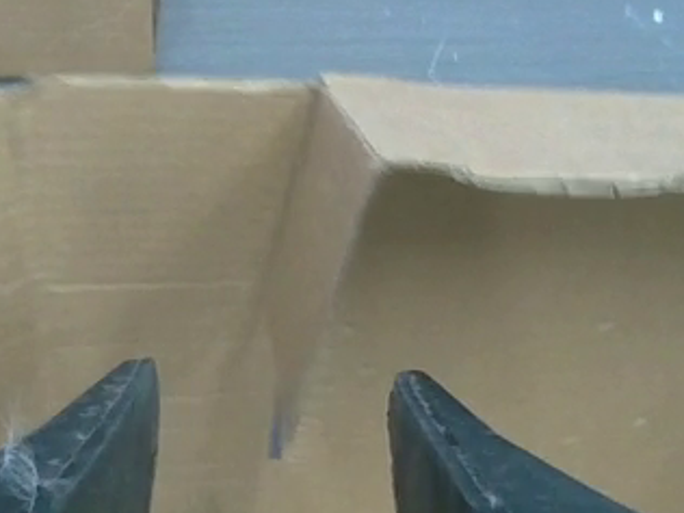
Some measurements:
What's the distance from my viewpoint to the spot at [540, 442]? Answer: 25.9 centimeters.
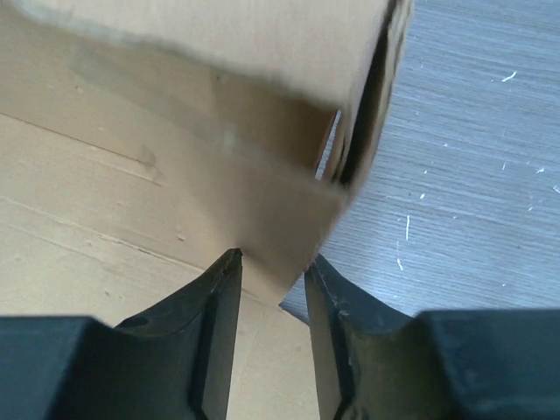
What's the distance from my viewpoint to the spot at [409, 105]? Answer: 25.0 centimeters.
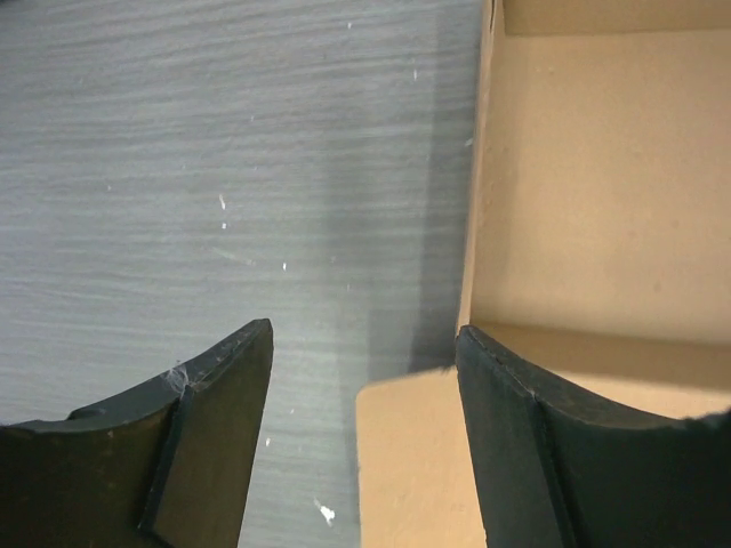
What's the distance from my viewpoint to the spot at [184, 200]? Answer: 33.5 centimeters.
